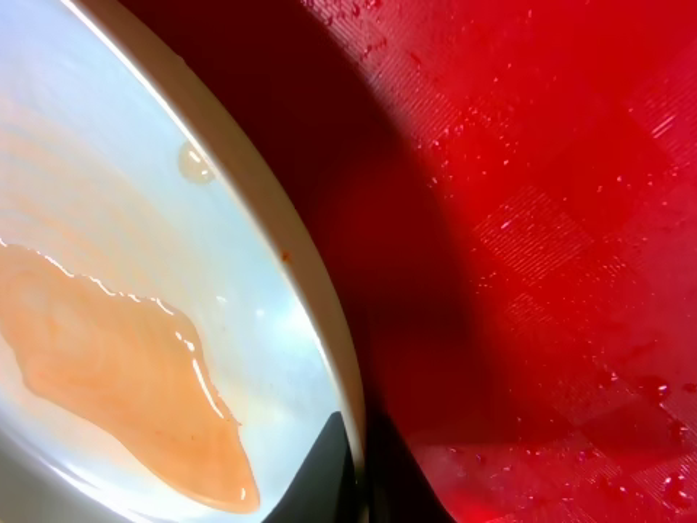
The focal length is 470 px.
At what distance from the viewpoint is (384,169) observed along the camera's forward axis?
7.5 centimetres

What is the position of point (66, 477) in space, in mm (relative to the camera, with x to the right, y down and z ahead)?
(-93, 71, 156)

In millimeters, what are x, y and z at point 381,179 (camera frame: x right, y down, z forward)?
(5, -13, 76)

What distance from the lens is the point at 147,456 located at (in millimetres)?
134

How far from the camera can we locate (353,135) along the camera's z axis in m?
0.074

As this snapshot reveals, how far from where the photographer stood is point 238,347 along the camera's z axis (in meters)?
0.098

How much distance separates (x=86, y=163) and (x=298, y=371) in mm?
56

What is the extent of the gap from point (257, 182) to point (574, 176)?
4.7 centimetres

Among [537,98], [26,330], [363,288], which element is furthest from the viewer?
[26,330]

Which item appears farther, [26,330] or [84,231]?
[26,330]

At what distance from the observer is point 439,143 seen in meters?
0.069

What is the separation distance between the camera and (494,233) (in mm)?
73

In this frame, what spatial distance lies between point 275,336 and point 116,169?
42mm

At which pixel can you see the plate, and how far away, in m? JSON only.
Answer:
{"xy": [73, 218], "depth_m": 0.098}

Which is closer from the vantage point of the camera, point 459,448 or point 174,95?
point 174,95

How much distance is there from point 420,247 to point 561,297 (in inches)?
0.93

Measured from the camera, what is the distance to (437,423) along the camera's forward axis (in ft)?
0.313

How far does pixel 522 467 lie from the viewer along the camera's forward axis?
0.092m

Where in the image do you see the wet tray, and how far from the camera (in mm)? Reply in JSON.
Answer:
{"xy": [626, 218], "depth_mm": 64}
